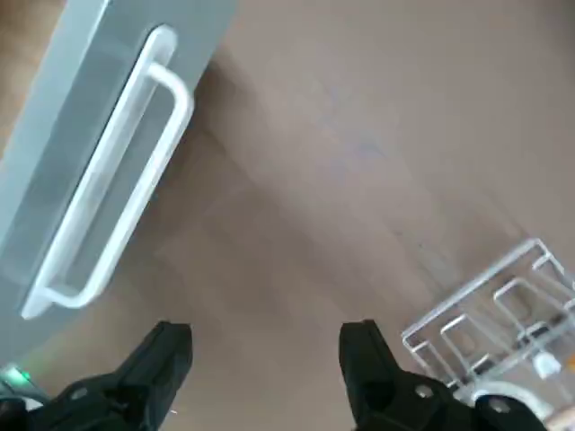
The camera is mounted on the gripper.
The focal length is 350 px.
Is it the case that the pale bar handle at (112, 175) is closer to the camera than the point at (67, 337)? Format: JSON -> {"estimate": true}
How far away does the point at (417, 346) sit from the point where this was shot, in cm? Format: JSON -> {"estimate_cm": 49.7}
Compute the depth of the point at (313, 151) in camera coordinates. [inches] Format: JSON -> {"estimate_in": 17.9}
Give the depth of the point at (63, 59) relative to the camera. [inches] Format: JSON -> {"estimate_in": 6.1}
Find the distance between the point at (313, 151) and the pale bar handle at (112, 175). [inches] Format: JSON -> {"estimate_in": 11.1}
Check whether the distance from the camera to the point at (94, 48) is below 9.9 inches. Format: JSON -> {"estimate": true}
